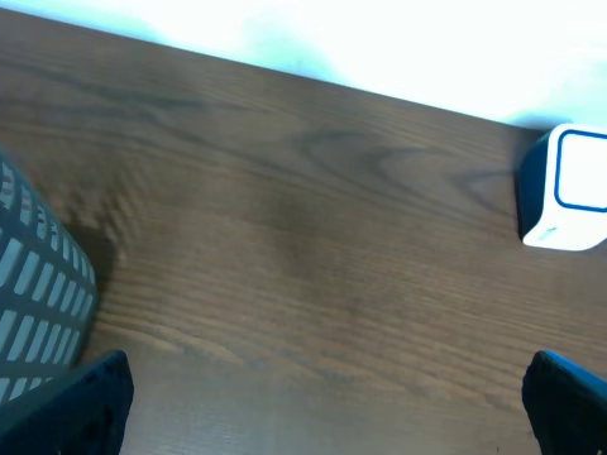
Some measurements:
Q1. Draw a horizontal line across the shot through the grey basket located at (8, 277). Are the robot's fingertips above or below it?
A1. below

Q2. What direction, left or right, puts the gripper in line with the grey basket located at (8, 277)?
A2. left

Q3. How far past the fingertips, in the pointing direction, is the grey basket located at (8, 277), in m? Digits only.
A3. 0.119

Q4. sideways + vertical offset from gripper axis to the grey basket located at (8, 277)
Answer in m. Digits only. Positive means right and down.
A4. [-0.176, 0.052]

